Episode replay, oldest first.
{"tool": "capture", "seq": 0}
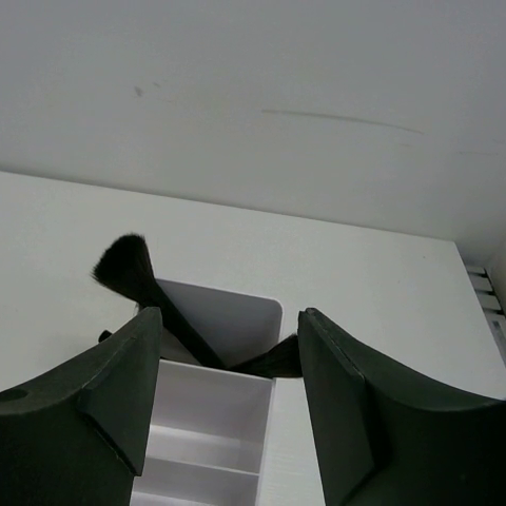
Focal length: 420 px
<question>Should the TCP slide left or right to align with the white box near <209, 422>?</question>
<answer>left</answer>
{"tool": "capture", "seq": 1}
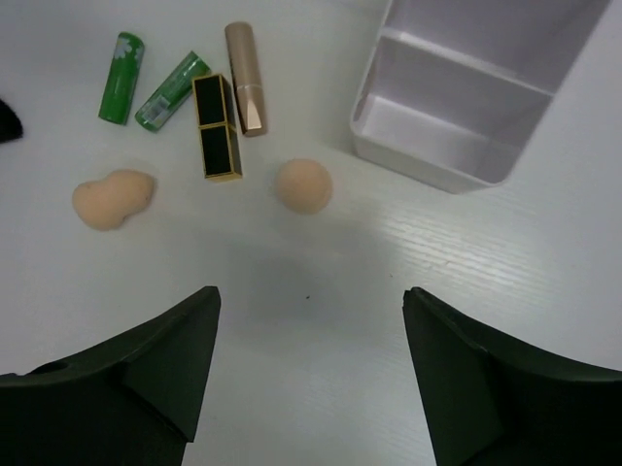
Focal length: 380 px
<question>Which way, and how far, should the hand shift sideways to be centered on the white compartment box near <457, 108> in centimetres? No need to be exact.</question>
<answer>right by 9 cm</answer>
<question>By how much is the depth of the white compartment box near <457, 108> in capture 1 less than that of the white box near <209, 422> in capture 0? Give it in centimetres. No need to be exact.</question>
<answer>7 cm</answer>
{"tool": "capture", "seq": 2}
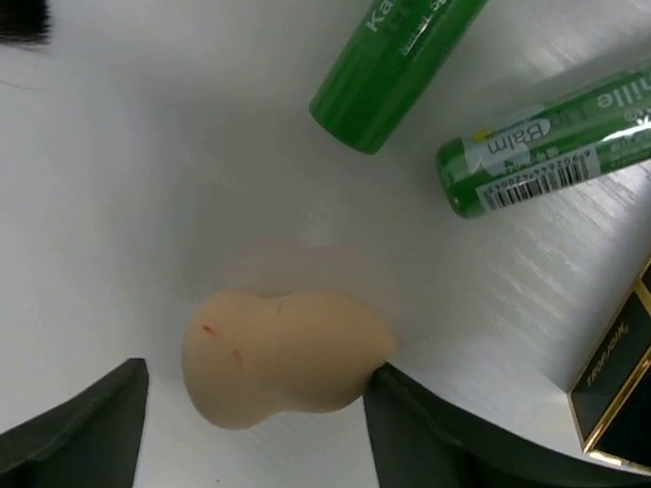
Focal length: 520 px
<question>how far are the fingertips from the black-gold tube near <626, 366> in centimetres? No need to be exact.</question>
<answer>roughly 9 cm</answer>
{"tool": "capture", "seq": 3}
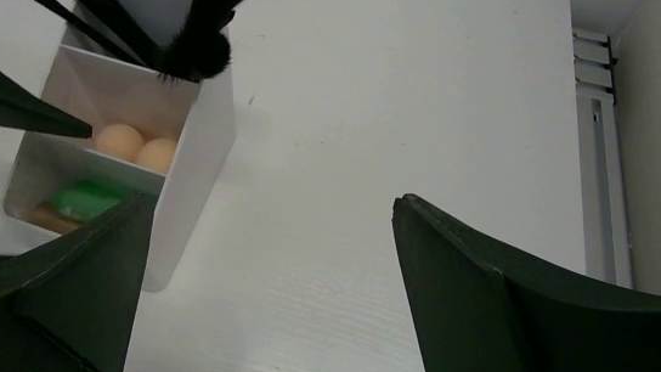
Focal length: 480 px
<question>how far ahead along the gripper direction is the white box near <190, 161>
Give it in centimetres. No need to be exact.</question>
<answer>roughly 10 cm</answer>
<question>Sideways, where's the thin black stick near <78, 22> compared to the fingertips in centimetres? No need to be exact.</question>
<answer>left by 12 cm</answer>
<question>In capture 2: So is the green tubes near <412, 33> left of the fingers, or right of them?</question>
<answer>right</answer>
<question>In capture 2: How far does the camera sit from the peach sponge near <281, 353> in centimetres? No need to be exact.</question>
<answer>roughly 13 cm</answer>
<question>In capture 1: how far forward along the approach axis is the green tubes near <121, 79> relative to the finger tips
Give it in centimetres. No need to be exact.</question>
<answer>roughly 20 cm</answer>
